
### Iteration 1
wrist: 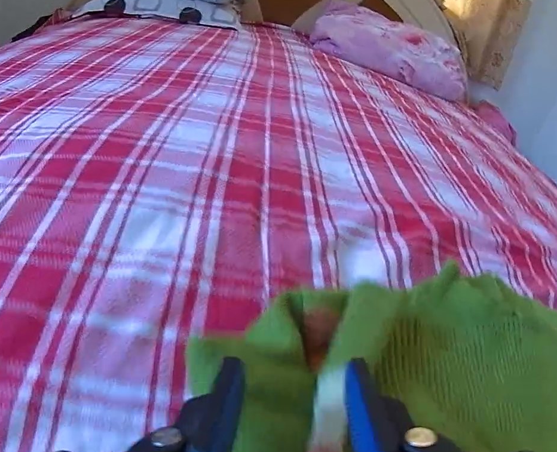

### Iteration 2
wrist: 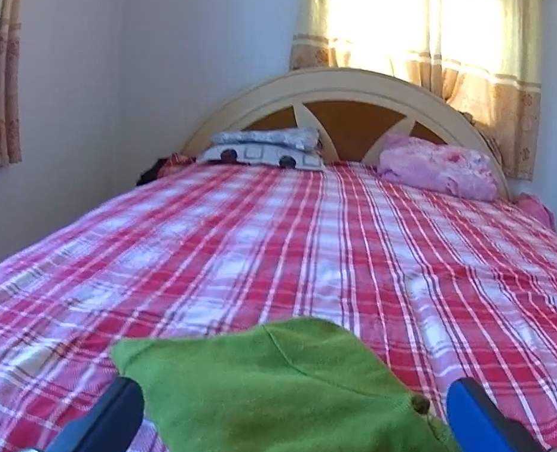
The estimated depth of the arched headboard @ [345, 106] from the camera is 73 inches.
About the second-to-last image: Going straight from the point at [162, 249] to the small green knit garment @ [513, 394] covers 10 inches.
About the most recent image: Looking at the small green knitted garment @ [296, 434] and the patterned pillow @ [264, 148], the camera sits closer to the small green knitted garment.
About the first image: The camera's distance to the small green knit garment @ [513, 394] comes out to 7 inches.
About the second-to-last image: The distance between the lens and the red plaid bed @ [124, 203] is 10 inches.
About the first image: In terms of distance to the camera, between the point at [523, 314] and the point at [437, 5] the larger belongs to the point at [437, 5].
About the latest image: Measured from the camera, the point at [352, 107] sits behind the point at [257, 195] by 29 inches.
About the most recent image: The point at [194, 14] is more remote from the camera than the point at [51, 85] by 20 inches.
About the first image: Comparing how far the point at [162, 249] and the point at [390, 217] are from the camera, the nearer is the point at [162, 249].
